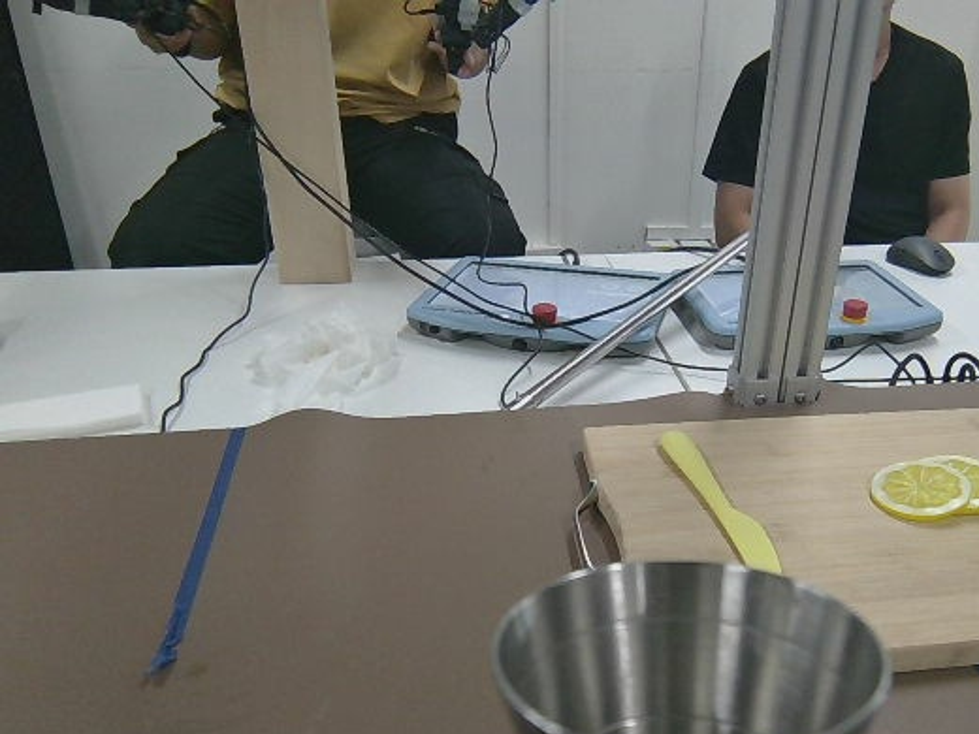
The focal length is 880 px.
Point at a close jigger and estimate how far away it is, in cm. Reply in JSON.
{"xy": [691, 701], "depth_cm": 13.1}
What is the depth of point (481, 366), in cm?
96.3
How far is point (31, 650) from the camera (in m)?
0.43
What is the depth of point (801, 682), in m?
0.12
